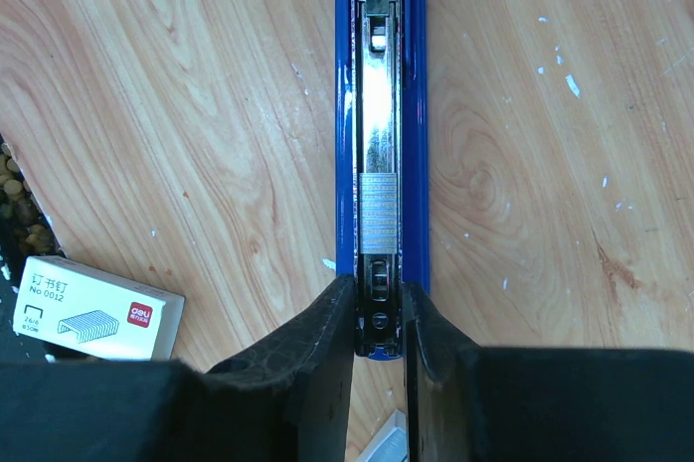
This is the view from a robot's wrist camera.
the white box at 86,310 lateral side vs the fingertips - Left
lens-to-white box at 86,310 distance - 157 millimeters
